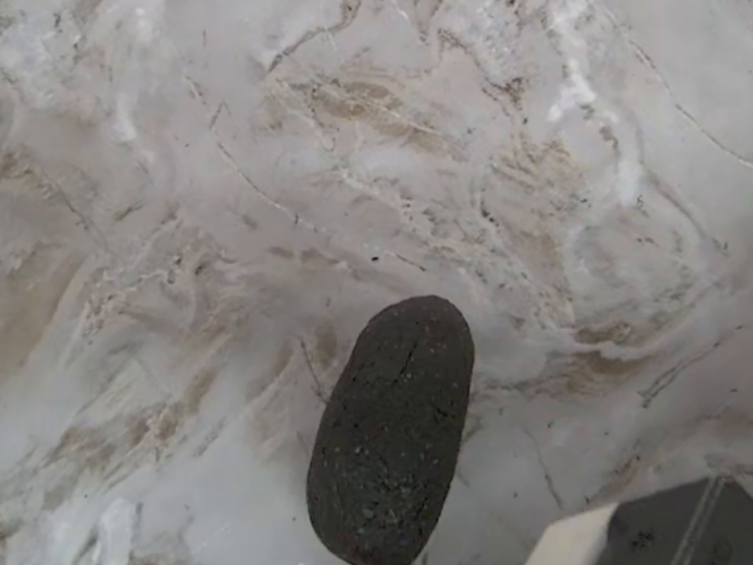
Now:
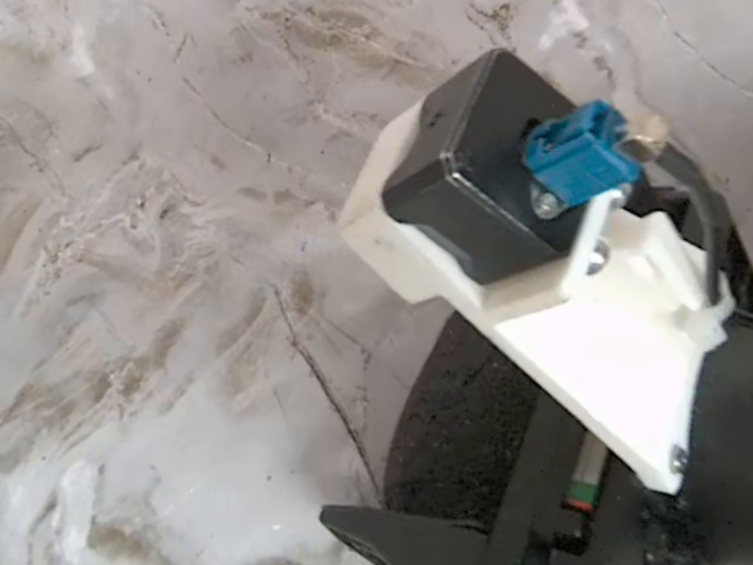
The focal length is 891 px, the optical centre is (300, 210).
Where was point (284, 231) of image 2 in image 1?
[310, 288]
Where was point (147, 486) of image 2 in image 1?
[180, 524]
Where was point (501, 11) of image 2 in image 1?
[513, 84]
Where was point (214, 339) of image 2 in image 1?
[244, 388]
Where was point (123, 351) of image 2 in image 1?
[160, 398]
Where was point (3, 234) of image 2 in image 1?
[51, 287]
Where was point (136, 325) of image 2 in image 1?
[172, 373]
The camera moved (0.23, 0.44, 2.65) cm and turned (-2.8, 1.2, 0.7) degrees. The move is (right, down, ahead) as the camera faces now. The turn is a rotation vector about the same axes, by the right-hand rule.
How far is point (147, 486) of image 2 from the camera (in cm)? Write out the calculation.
Same point in image 1: (180, 524)
Lens distortion: small, but non-square pixels can throw off triangulation
Depth ≈ 29.5 cm
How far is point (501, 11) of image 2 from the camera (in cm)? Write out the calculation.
Same point in image 1: (513, 84)
Lens distortion: small, but non-square pixels can throw off triangulation
Depth ≈ 37.0 cm
